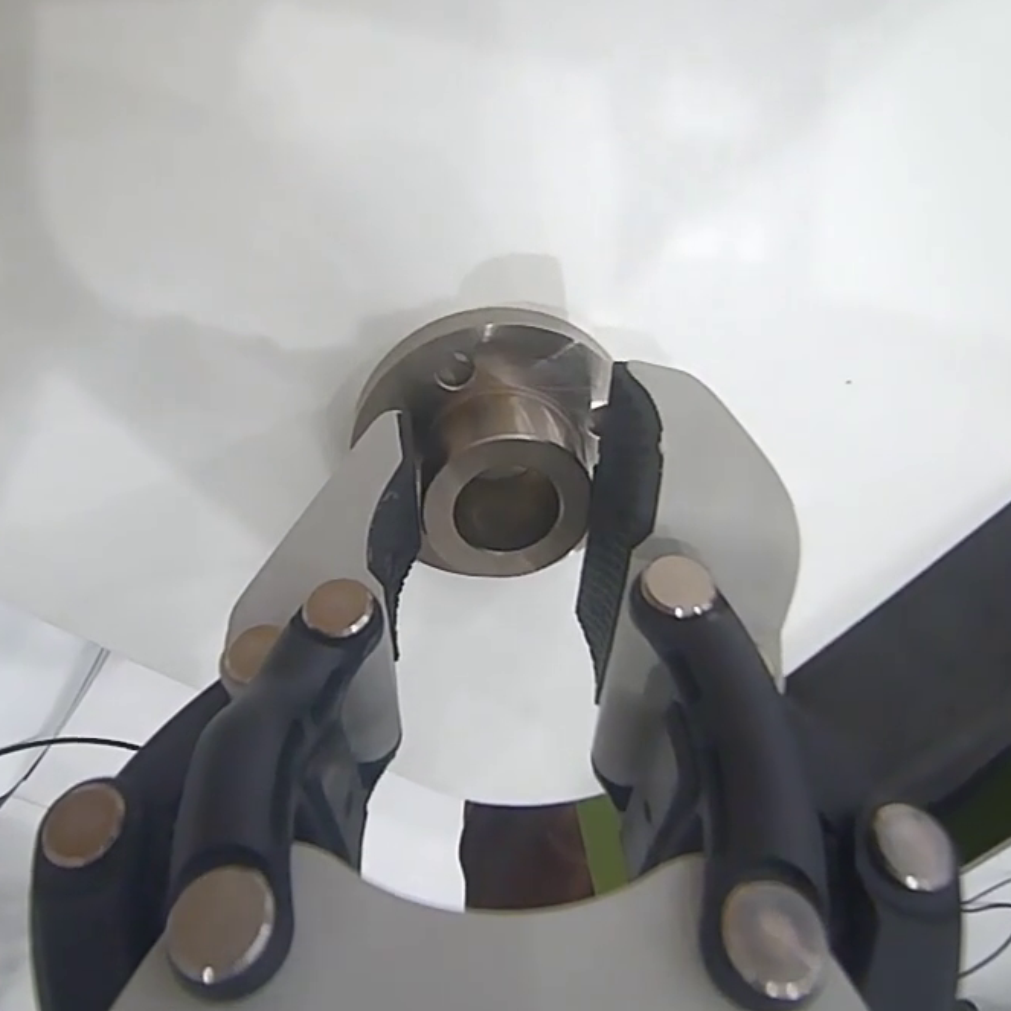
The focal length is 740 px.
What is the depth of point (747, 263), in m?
0.133
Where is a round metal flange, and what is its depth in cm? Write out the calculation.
Pixel: (497, 392)
Endpoints: (456, 570), (495, 308)
Span in the image = √((495 − 456)² + (570 − 308)²) = 265 px
Actual span ≈ 4.7 cm
Depth = focal length × actual span / span in the image = 740 × 4.7 / 265 = 13.1 cm
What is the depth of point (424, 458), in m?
0.125
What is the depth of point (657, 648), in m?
0.079
